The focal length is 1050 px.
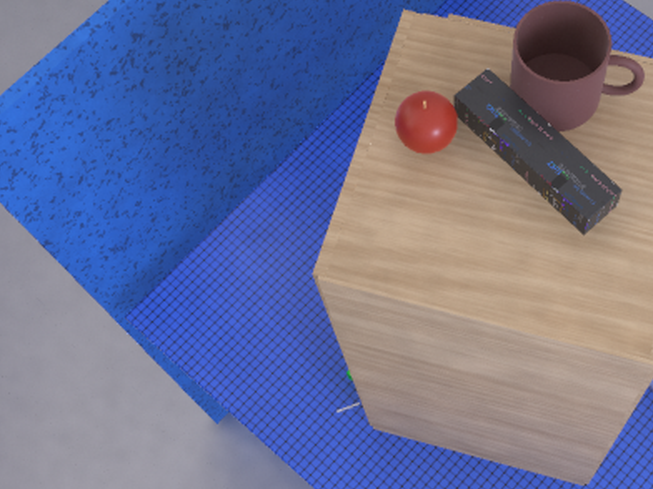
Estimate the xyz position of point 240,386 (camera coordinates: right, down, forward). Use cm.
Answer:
(-13.1, 21.9, 162.5)

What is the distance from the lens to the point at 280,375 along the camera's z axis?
1.62 metres

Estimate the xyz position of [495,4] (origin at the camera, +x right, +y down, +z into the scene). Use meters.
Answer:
(0.297, -0.423, 1.841)

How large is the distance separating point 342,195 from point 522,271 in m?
0.19

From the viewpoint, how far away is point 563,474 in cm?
146.7

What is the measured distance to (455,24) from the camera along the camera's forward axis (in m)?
1.09

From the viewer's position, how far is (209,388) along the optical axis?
163.0cm

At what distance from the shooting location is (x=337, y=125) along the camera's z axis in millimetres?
1783

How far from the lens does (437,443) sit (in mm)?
1528

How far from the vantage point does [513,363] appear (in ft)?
3.44

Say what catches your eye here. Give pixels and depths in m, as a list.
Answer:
- mug (565, 55): 1.055 m
- box (537, 152): 0.981 m

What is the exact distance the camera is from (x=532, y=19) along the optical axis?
3.251ft
